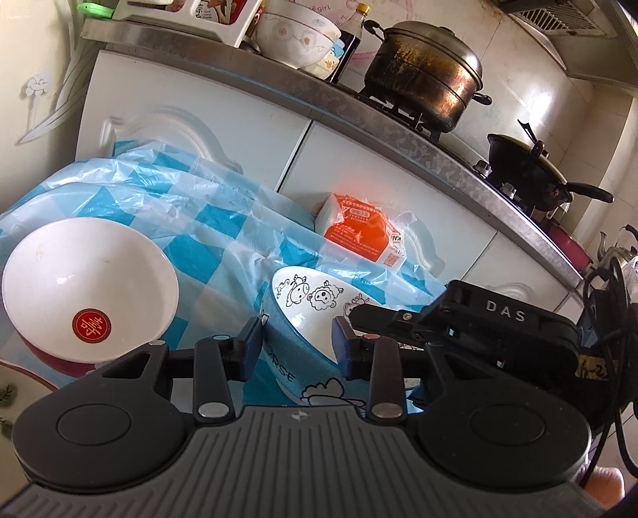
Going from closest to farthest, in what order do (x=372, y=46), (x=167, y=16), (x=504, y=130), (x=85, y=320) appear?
(x=85, y=320), (x=167, y=16), (x=372, y=46), (x=504, y=130)

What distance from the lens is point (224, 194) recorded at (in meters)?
0.390

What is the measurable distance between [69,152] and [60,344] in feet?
1.827

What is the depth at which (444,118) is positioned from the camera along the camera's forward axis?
1.765 feet

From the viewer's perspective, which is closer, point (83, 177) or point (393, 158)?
point (83, 177)

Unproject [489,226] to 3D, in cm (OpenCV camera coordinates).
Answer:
(35.2, -4.7, 48.0)

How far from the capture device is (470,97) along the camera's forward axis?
53.2 cm

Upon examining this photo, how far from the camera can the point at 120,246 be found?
6.98 inches

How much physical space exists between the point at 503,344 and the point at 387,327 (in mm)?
63

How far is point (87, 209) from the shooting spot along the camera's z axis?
0.745 ft

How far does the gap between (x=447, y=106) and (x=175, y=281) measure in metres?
0.612

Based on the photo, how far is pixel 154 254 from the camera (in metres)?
0.179

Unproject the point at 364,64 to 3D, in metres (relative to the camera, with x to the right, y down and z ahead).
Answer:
(0.184, -0.564, 0.753)

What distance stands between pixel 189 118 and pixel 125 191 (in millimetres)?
185

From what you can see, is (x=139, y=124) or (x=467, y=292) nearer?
(x=467, y=292)

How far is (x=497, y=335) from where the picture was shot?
4.47 inches

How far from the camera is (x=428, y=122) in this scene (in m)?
0.577

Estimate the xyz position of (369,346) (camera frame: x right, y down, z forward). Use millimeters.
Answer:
(24, 35, 102)

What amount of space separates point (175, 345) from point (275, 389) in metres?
0.080

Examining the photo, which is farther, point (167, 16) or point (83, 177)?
point (167, 16)

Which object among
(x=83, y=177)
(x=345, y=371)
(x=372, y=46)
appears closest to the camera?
(x=345, y=371)

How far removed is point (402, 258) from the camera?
0.413m

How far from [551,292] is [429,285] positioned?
0.437 m
